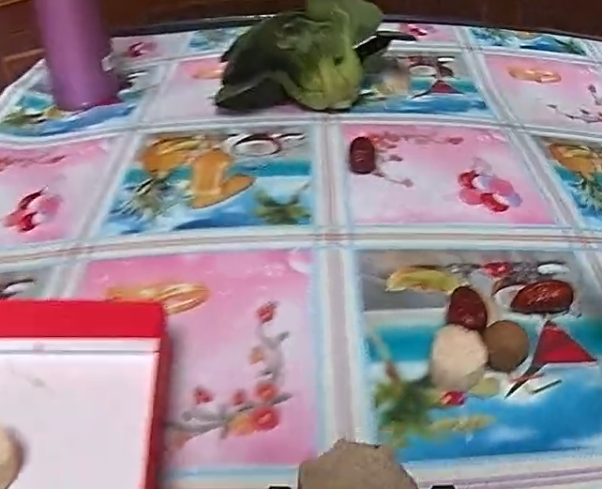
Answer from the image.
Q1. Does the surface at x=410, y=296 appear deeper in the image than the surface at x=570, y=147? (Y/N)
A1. N

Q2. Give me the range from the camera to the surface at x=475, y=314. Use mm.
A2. I'd estimate 246mm.

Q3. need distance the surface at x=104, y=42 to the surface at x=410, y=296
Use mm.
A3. I get 355mm.

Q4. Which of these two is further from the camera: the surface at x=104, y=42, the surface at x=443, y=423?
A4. It's the surface at x=104, y=42.

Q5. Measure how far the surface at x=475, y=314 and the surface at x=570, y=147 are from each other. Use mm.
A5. Just about 230mm.

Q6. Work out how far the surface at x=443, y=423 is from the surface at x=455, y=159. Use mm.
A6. Around 214mm, point to point.

